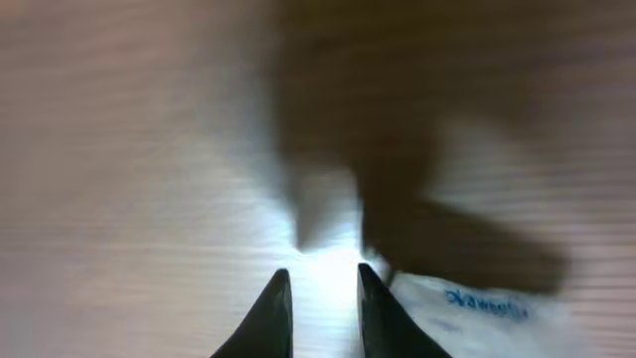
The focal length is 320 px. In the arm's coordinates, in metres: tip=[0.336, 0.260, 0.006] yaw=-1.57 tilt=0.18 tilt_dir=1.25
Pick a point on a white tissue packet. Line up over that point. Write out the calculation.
White tissue packet: pixel (487, 323)
Where the gripper would land: (323, 263)
Error right in the picture ~ 0.057 m
Error up in the picture ~ -0.019 m
Picture right, in the arm's axes = (cos(yaw), sin(yaw)) = (cos(-1.57), sin(-1.57)) = (0.001, -1.000)
Picture up, in the arm's axes = (-sin(yaw), cos(yaw)) = (1.000, 0.001)
Move = error right * picture right + error up * picture up = 0.057 * (0.001, -1.000) + (-0.019) * (1.000, 0.001) = (-0.019, -0.057) m
Target = tip + move = (0.336, 0.260) + (-0.019, -0.057) = (0.317, 0.203) m
Length of the move = sqrt((-0.019)**2 + (-0.057)**2) = 0.060 m
Lined up before the move (within 0.02 m)? 0.060 >= 0.02, so no
